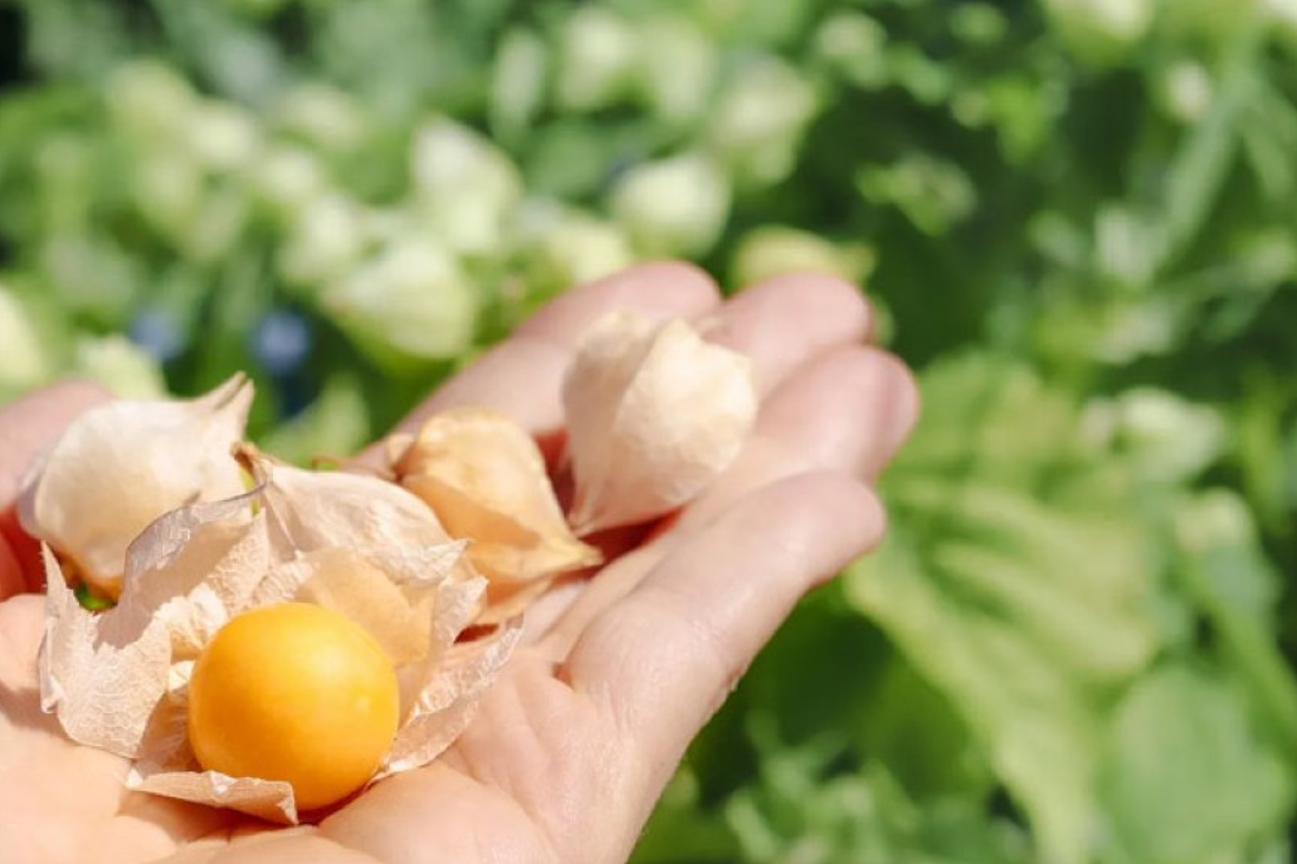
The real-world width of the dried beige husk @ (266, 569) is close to 1.6 inches.
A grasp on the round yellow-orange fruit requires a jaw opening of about 0.7 inches.
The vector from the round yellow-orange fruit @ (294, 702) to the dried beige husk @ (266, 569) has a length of 0.9 inches.
